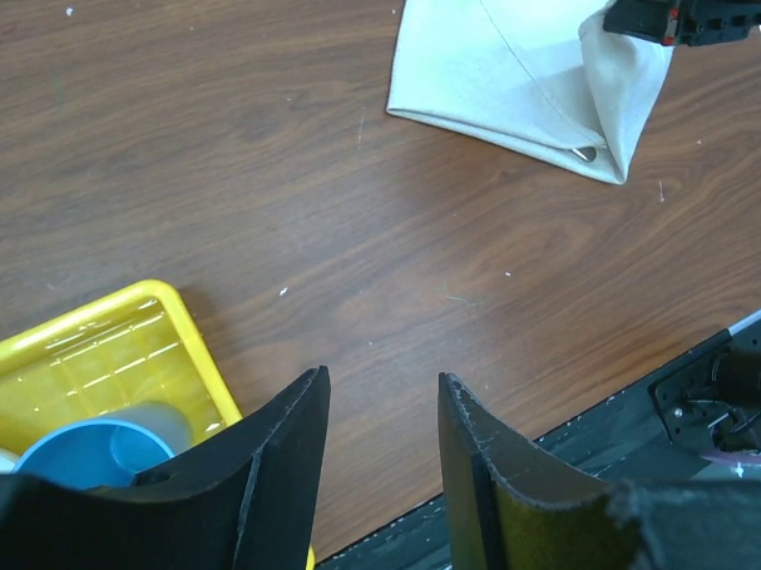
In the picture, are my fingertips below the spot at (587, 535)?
no
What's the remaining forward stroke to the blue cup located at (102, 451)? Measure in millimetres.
approx. 75 mm
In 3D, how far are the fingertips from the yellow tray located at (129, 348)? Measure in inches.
approx. 12.3 in
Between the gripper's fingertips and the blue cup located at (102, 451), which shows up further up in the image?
the gripper's fingertips
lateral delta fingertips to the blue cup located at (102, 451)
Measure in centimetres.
left 21.7 cm
